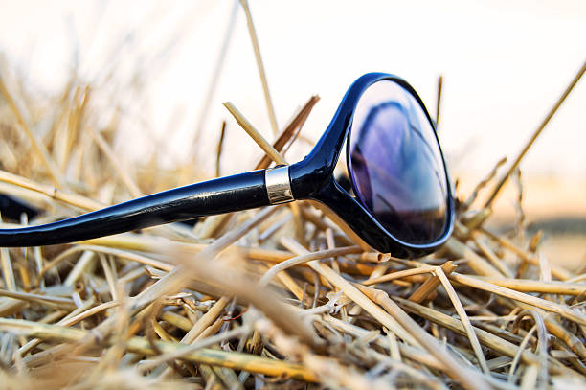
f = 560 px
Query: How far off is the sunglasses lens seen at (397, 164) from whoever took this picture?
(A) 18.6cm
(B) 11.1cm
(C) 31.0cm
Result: A
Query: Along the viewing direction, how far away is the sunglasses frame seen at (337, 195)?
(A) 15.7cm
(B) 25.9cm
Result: A
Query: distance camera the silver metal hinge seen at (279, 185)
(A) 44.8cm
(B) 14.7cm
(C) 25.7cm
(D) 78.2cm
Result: B
